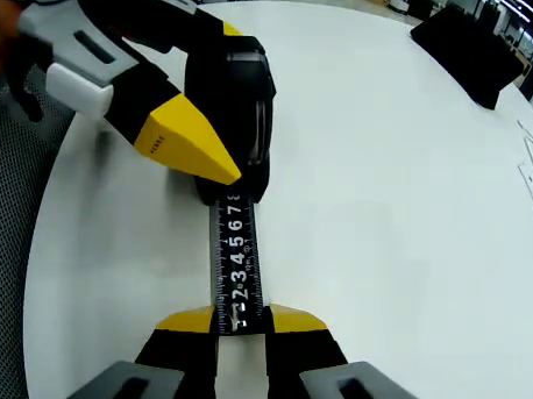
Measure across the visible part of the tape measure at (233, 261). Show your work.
Physical size ≈ 2.3 cm
Edges: (212, 264), (257, 259)
Size in pixels = √((257 − 212)² + (264 − 259)²) = 45 px
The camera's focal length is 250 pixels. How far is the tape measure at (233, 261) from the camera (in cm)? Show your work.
Distance from the camera = focal length × physical size / size in pixels = 250 × 2.3 / 45 = 12.8 cm
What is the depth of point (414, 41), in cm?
33.1
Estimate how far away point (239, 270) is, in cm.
12.2
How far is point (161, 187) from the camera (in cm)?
16.6
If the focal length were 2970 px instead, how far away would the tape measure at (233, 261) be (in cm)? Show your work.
Distance from the camera = focal length × physical size / size in pixels = 2970 × 2.3 / 45 = 151.8 cm
